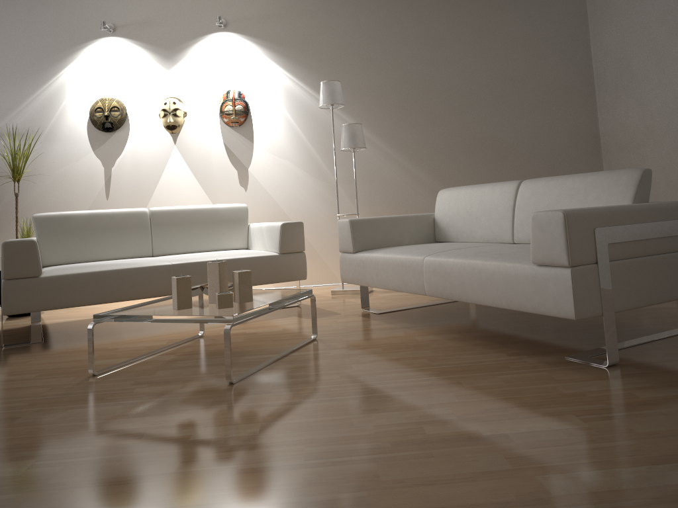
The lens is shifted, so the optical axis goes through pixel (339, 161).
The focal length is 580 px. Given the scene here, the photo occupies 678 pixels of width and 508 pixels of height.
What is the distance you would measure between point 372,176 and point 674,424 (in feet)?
12.0

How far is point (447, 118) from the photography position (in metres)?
5.21

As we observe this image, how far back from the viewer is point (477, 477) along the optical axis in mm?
1320

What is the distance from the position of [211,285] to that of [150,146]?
9.08 ft

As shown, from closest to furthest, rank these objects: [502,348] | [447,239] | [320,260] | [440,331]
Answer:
[502,348] → [440,331] → [447,239] → [320,260]

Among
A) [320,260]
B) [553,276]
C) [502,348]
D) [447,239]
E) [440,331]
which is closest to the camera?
[553,276]

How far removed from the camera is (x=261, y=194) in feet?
16.6

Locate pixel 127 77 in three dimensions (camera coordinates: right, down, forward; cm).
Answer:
(-186, -74, 509)

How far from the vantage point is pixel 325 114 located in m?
5.15

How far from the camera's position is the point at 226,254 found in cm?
376

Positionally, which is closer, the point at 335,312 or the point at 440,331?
the point at 440,331

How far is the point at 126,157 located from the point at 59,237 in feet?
4.49

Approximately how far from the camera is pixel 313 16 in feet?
17.2

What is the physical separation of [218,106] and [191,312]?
2.99 metres

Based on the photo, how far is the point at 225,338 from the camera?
2192 millimetres

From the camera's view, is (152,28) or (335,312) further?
(152,28)

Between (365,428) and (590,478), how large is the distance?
0.61m

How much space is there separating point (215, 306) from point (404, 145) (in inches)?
118

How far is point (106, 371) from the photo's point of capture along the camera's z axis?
2490 millimetres

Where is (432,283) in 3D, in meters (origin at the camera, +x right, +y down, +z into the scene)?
(0.45, 0.58, 2.77)

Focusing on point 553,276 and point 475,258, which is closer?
point 553,276

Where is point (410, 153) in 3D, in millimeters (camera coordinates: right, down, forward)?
(640, -73, 5163)

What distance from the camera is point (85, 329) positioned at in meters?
3.58
